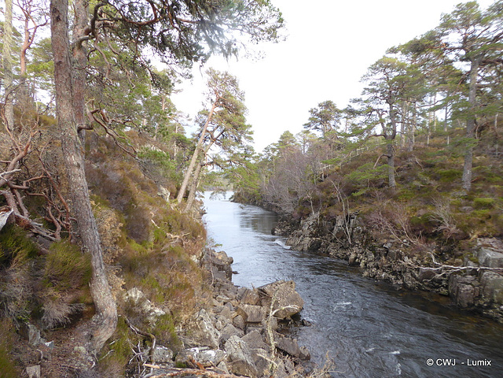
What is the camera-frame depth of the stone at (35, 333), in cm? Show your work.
Edge pixels: (28, 323), (38, 344)
Physical size parallel to the image plane ≈ 35.2 cm
Size in pixels = √((38 - 28)² + (344 - 323)²) = 23 px
Focal length ≈ 210 px
Distance = focal length × physical size / size in pixels = 210 × 35.2 / 23 = 321.4 cm
